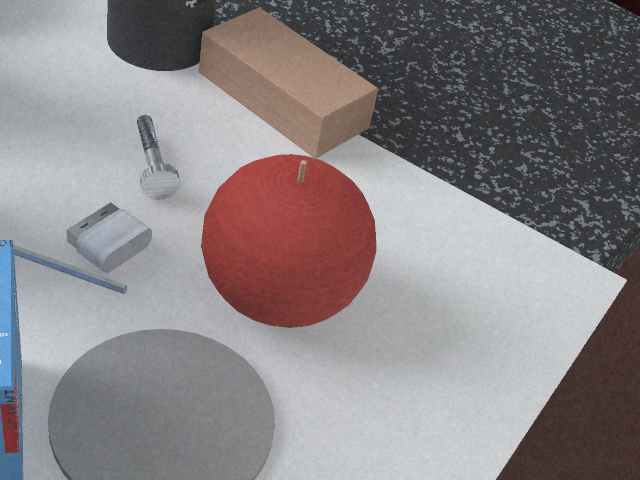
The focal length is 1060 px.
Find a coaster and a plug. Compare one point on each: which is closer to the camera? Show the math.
Coaster: at (161, 411), depth ≈ 42.5 cm
Plug: at (109, 237), depth ≈ 47.7 cm
Comparison: 42.5 < 47.7
Closer: coaster
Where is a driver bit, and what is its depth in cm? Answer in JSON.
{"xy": [70, 269], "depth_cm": 47.1}
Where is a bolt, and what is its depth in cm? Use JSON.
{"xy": [157, 173], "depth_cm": 50.4}
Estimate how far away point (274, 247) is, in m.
0.423
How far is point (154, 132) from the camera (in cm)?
53.4
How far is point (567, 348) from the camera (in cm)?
48.8
